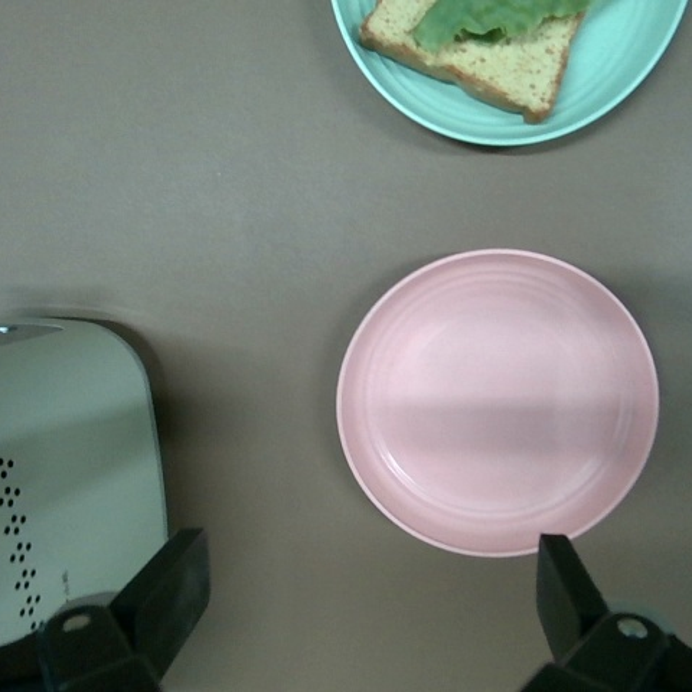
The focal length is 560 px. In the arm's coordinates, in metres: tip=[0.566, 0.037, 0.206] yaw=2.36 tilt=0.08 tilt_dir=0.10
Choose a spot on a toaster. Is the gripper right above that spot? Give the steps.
Toaster: pixel (45, 462)
Going straight down, the gripper lands at: (409, 399)
Gap right in the image ~ -0.168 m
Gap up in the image ~ -0.001 m
Image right, in the arm's axes = (cos(yaw), sin(yaw)) = (cos(2.36), sin(2.36)) = (-0.710, 0.704)
Image up, in the arm's axes = (-sin(yaw), cos(yaw)) = (-0.704, -0.710)
Move = gap right * image right + gap up * image up = -0.168 * (-0.710, 0.704) + (-0.001) * (-0.704, -0.710) = (0.120, -0.118) m
Target = tip + move = (0.566, 0.037) + (0.120, -0.118) = (0.686, -0.081) m
Length of the move = sqrt(0.120**2 + (-0.118)**2) = 0.168 m
Lined up (within 0.02 m)? 0.168 >= 0.02, so no
